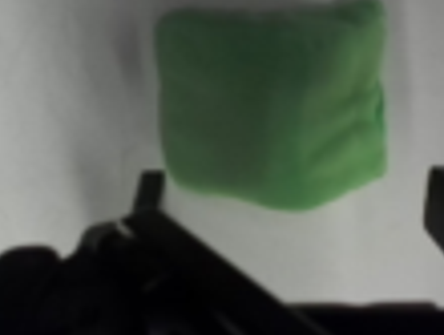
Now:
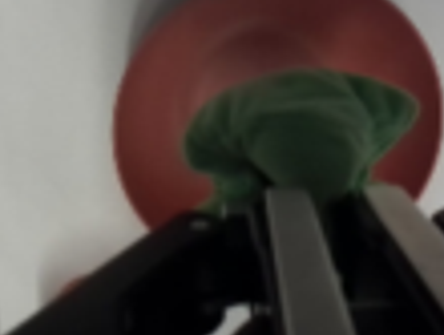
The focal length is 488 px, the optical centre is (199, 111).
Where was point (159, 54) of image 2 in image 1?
out of view
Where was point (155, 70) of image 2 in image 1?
out of view
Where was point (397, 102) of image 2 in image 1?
moved
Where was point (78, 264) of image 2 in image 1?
out of view
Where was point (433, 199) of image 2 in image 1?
out of view
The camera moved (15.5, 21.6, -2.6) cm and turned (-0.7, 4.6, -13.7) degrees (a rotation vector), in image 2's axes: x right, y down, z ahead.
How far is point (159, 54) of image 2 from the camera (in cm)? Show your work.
Same point in image 1: out of view, so can't triangulate
Depth ≈ 26.4 cm
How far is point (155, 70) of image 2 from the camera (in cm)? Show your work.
Same point in image 1: out of view, so can't triangulate
Depth ≈ 27.0 cm
